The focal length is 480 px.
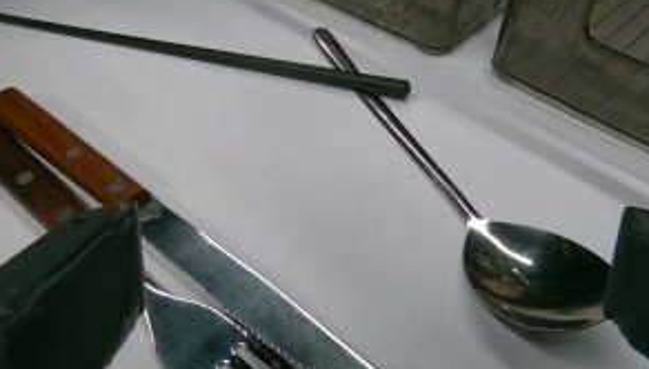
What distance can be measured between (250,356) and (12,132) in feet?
0.451

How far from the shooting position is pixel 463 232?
0.537ft

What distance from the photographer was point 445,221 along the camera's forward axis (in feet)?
0.545

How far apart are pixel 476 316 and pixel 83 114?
182 millimetres

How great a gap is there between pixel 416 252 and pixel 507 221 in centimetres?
3.5

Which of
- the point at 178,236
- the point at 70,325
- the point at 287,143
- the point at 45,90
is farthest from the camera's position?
the point at 45,90

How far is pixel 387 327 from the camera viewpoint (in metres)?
0.142

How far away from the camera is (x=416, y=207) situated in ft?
0.560

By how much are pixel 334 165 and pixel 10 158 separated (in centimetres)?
12.2

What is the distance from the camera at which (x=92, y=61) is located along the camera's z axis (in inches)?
9.47

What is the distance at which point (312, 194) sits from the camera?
0.177 m

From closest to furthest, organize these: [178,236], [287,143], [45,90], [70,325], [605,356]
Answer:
[70,325]
[605,356]
[178,236]
[287,143]
[45,90]

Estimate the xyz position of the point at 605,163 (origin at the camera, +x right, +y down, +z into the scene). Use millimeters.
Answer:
(106, -8, 181)

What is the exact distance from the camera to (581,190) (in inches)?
6.82

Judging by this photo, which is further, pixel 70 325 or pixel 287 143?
pixel 287 143

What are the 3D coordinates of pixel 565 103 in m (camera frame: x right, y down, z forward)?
(0.100, -0.034, 0.199)

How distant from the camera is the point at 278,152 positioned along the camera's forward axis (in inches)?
7.56

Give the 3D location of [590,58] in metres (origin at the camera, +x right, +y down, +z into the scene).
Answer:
(0.100, -0.047, 0.180)

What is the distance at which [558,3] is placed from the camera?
0.584 ft

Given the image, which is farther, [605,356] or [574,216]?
[574,216]

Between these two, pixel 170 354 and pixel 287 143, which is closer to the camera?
pixel 170 354

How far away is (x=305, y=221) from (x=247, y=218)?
0.021 meters

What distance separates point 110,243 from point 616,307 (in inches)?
3.28
